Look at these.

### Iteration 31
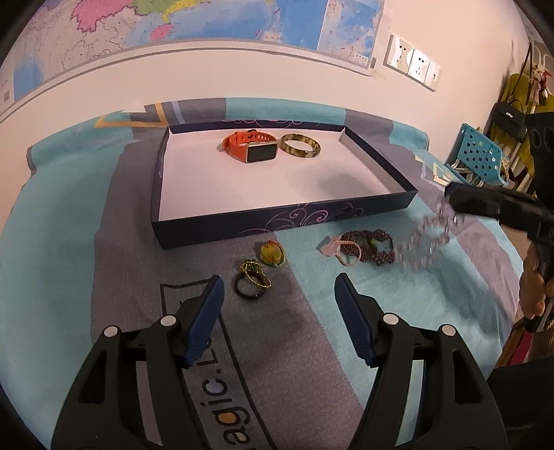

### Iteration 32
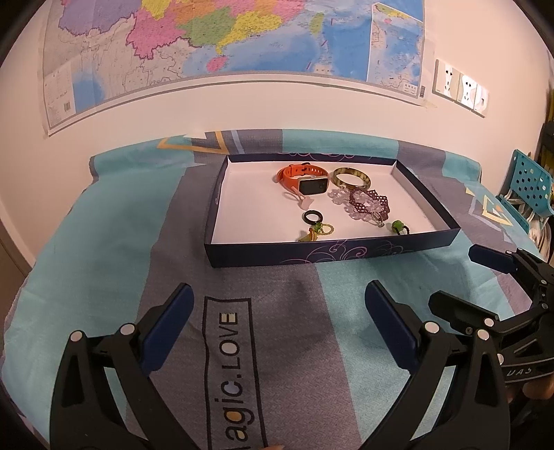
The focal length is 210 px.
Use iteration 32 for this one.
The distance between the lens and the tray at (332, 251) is 19 cm.
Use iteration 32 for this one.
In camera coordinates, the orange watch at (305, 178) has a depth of 27 cm.
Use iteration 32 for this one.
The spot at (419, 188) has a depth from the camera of 28 cm.
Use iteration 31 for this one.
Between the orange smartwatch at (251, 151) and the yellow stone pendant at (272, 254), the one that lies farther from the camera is the orange smartwatch.
